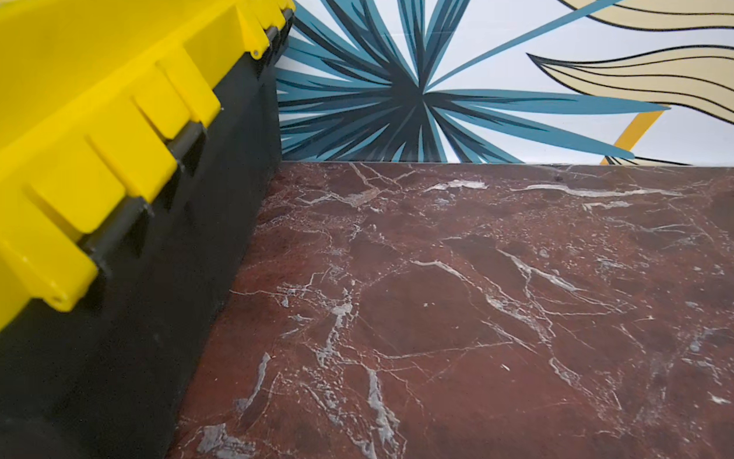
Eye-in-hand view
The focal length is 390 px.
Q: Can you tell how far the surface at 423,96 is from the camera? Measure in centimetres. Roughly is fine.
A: 42 centimetres
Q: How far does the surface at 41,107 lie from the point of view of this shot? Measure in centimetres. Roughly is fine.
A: 10 centimetres
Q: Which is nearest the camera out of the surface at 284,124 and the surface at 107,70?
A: the surface at 107,70
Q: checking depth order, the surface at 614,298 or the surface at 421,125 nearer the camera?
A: the surface at 614,298
